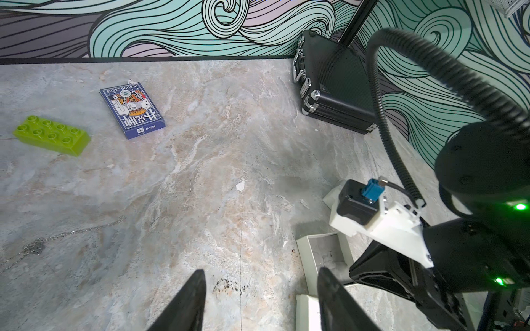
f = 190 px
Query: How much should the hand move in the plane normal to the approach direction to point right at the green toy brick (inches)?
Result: I'd say 10.6 inches to the left and 0.5 inches up.
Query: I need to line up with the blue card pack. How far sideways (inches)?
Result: Should be 7.8 inches to the left.
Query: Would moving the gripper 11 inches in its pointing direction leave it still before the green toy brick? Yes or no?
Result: No
